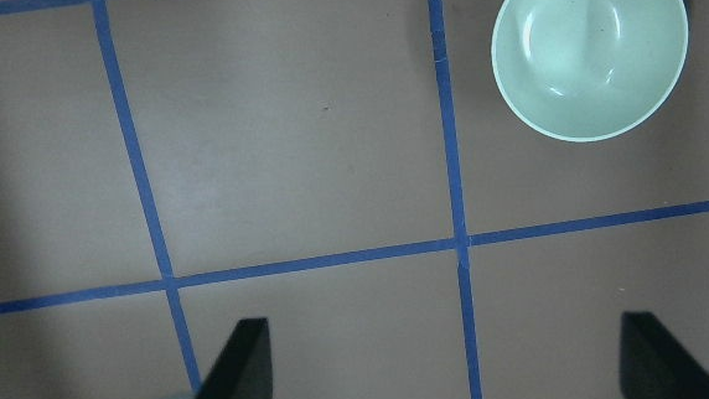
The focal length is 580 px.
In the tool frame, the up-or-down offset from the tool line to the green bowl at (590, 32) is 0.09 m up.
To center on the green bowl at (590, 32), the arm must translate right.
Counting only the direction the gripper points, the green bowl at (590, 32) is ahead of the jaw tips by 0.29 m.
